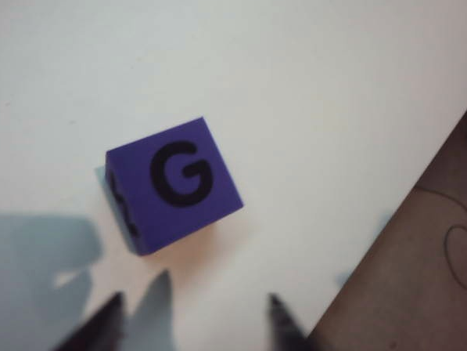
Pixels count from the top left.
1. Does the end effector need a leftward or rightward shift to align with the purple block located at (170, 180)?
left
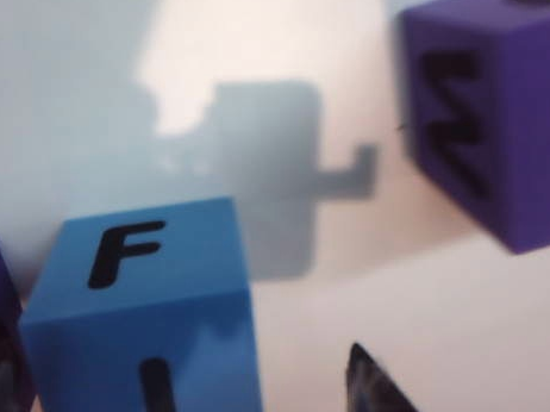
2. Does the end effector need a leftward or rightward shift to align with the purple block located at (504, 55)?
right
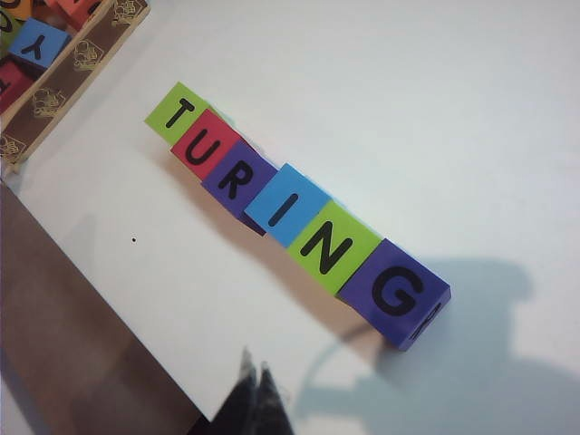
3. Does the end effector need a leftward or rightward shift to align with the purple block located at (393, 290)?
right
